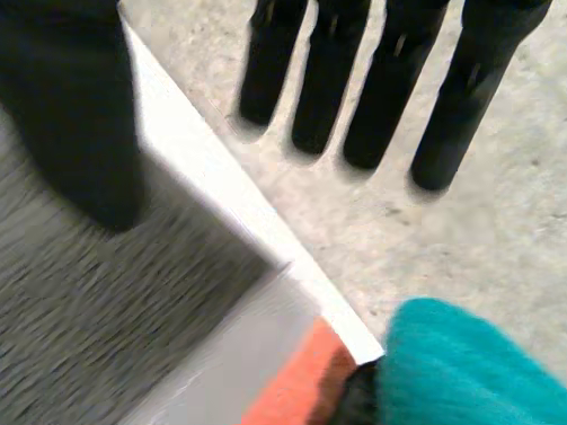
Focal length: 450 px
What is the depth value of the point at [179, 70]? Give it in millimeters.
512
Tell me the distance from the viewpoint to the point at [174, 1]. Give it in millimeters.
499
Find the distance between the point at [408, 201] and the camera. Give it in millimeters.
483
What depth would a depth sensor at the camera report for the point at [241, 140]? Give it in millimeters.
513
What's the z-distance of the point at [278, 131] from the camera? Give it in millimeters.
502
The point at [377, 328] is how far from the camera? Give it in millimeters.
523
how far is the point at [179, 70] from the point at [278, 131] in real life
Give it in millimeters.
136
